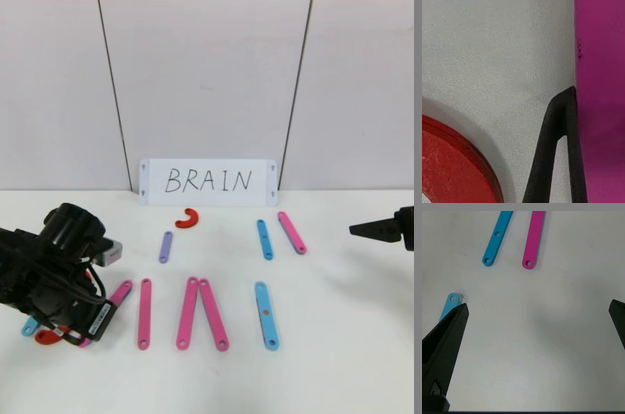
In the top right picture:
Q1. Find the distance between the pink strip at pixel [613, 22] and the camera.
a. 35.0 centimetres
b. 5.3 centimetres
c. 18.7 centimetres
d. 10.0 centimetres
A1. d

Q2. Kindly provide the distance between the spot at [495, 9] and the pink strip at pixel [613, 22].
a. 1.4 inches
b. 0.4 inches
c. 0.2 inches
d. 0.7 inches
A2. a

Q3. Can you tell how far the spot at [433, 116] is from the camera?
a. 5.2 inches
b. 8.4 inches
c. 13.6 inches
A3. a

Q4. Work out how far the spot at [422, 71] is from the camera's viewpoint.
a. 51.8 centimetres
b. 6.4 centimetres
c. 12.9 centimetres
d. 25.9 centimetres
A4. c

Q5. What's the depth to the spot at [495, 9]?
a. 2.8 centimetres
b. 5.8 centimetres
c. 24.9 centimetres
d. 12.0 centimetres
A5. d

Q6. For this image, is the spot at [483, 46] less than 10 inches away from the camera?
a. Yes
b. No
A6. a

